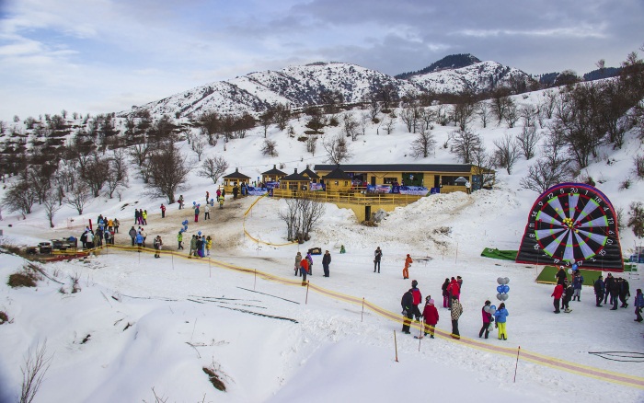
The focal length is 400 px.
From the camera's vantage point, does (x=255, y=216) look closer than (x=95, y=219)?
Yes

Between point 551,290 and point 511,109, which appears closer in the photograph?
point 551,290

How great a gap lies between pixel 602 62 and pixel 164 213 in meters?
85.4

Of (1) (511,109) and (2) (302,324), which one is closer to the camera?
(2) (302,324)

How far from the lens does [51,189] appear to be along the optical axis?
60.3m

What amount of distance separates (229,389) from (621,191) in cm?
3160

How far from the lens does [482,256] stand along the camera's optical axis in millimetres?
26250

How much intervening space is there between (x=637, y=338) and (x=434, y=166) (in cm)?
3052

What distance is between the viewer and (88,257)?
74.0 feet

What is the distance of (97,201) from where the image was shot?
56.5 meters

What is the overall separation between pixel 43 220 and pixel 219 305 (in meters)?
43.5

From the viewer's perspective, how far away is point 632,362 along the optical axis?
10453 mm

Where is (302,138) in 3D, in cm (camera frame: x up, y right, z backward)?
(1187, -372, -7594)

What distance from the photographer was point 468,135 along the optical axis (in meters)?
58.0

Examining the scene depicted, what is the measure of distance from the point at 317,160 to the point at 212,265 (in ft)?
148

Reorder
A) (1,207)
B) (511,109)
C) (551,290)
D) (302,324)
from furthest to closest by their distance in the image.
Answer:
(511,109) > (1,207) > (551,290) > (302,324)

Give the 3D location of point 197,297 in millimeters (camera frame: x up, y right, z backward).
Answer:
(-3664, -4751, -15367)

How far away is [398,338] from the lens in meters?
12.0

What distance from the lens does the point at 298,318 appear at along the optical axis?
13.3m

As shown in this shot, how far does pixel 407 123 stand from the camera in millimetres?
78812

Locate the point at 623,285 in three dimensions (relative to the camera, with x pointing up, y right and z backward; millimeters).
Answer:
(-3141, 11243, -15047)

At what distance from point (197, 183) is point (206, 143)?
2265 centimetres

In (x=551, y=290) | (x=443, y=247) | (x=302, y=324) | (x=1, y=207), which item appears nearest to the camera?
(x=302, y=324)
